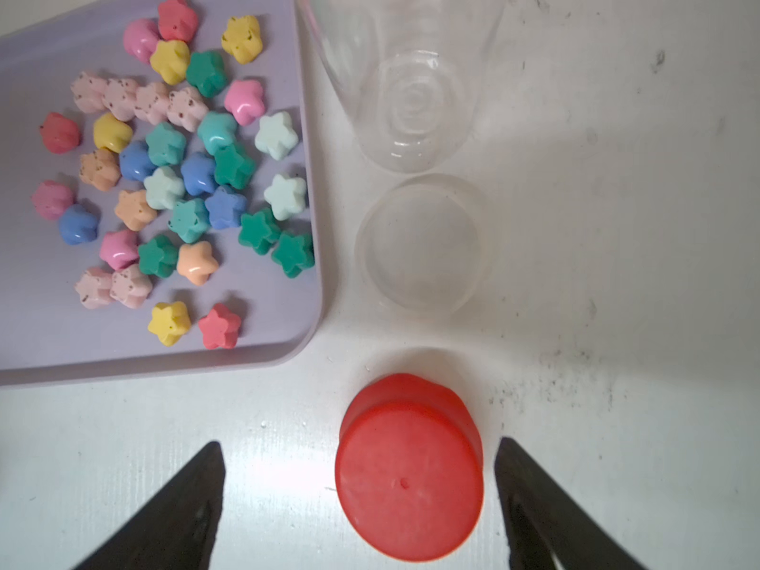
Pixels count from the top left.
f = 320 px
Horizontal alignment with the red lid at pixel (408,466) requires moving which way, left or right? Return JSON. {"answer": "right"}
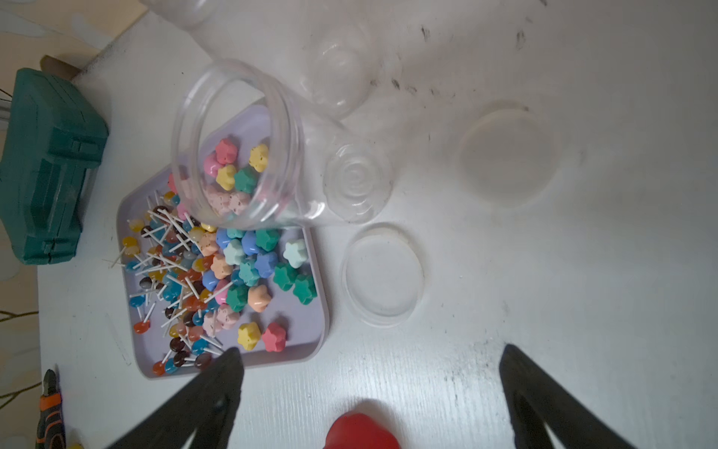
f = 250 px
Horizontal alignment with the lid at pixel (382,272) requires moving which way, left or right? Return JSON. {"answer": "right"}
